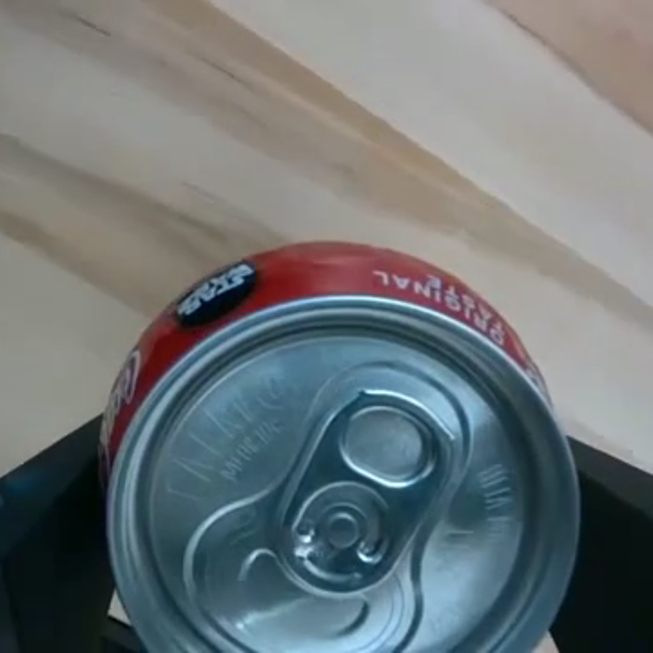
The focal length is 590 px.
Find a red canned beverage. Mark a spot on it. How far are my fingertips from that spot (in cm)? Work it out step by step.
Where the fingertips would meet: pixel (315, 435), depth ≈ 11.0 cm
Red canned beverage: pixel (341, 476), depth ≈ 7.0 cm
Forward = object depth - fingertip depth = 7.0 - 11.0 = -4.0 cm
Right of the fingertips ≈ 0.0 cm
Down from the fingertips ≈ -0.2 cm
Total distance = √(forward² + right² + down²) = √((-4.0)² + 0.0² + (-0.2)²) = 4.0 cm
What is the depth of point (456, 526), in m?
0.07
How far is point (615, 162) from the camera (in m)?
0.20
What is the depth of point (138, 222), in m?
0.19
